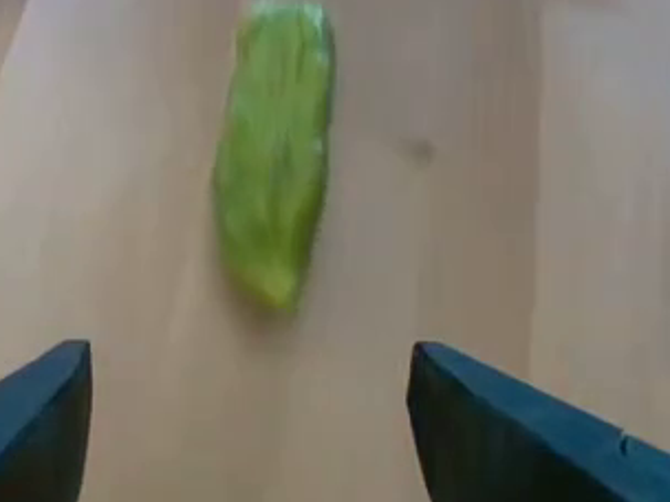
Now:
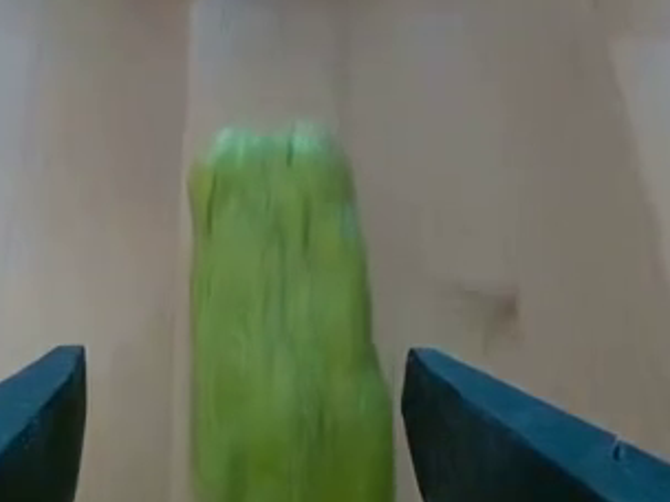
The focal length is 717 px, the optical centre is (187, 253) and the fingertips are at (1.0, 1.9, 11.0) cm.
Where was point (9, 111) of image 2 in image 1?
out of view
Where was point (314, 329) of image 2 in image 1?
[293, 111]
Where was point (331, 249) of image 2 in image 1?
[312, 72]
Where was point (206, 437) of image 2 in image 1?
[223, 161]
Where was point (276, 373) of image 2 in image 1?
[268, 128]
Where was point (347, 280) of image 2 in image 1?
[317, 90]
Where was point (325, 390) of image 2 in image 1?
[291, 143]
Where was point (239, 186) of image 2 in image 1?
[266, 30]
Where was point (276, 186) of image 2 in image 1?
[288, 33]
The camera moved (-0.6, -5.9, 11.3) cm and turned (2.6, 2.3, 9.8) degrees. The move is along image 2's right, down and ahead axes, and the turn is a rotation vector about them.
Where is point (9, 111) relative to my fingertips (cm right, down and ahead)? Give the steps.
Same point in image 1: out of view, so can't triangulate
Depth ≈ 20.8 cm
Right of the camera = (x − centre x) × depth / focal length = (9 − 187) × 20.8 / 717 = -5.2 cm
Down from the camera = (y − centre y) × depth / focal length = (111 − 253) × 20.8 / 717 = -4.1 cm
From the fingertips = (right, down, depth) − fingertips = (-5.2, -4.1, 20.8) − (1.0, 1.9, 11.0) = (-6.2, -6.0, 9.8) cm
Would the fingertips close on that exact spot? no
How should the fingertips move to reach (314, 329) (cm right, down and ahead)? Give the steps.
Same point in image 1: (293, 111)
Lens distortion: small
With the camera's turn undone = (293, 111) rotated by (-2.6, -2.3, -9.8) degrees = (241, 132)
Disparity in y = 132 − 329 = -197 px
Pixels from centre = 132 − 253 = -121 px
Depth = (focal length × move down − pixels from centre × move ahead) / disparity = (717 × (-5.9) − (-121) × 11.3) / (-197) = (-4230.3 − (-1367.3)) / (-197) = -2863 / (-197) = 14.5 cm
Right of the camera = (x − centre x) × depth / focal length = (314 − 187) × 14.5 / 717 = 2.6 cm
Down from the camera = (y − centre y) × depth / focal length = (329 − 253) × 14.5 / 717 = 1.5 cm
From the fingertips = (right, down, depth) − fingertips = (2.6, 1.5, 14.5) − (1.0, 1.9, 11.0) = (1.6, -0.4, 3.5) cm
Would the fingertips close on that exact spot? no
